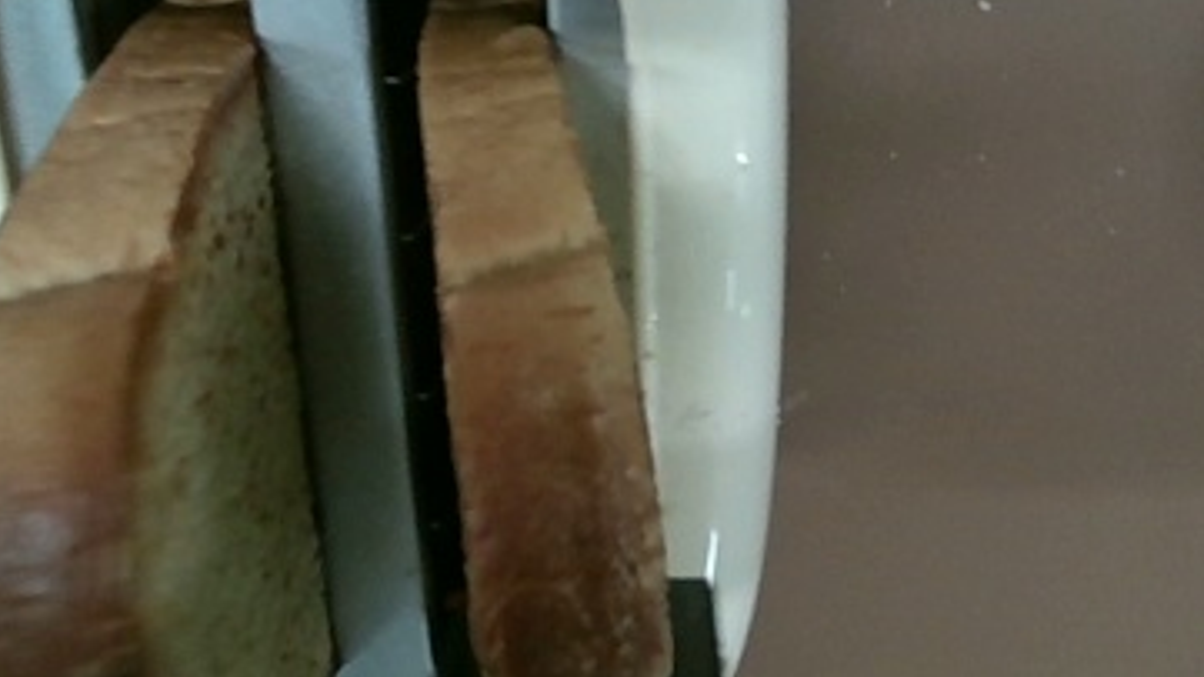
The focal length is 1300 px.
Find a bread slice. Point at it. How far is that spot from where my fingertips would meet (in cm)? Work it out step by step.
Where the fingertips would meet: pixel (590, 651), depth ≈ 16.4 cm
Bread slice: pixel (551, 451), depth ≈ 12.7 cm
Ahead = object depth - fingertip depth = 12.7 - 16.4 = -3.7 cm
Right of the fingertips ≈ -0.1 cm
Down from the fingertips ≈ -3.4 cm
Total distance = √(ahead² + right² + down²) = √((-3.7)² + (-0.1)² + (-3.4)²) = 5.0 cm
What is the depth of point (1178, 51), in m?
0.336
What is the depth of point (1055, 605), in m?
0.397
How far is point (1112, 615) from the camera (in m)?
0.398
